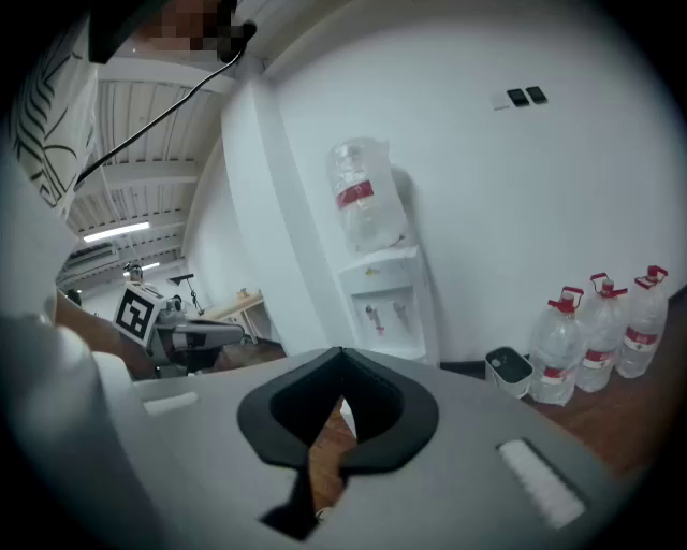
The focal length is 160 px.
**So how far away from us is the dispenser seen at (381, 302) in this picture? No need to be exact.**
59 cm

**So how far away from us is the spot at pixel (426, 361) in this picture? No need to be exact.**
54 cm

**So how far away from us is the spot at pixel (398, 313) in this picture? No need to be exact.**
57 cm

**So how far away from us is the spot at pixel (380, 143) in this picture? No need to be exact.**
49 cm

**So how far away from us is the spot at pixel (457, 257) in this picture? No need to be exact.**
65 cm

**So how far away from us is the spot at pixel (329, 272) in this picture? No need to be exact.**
101 cm

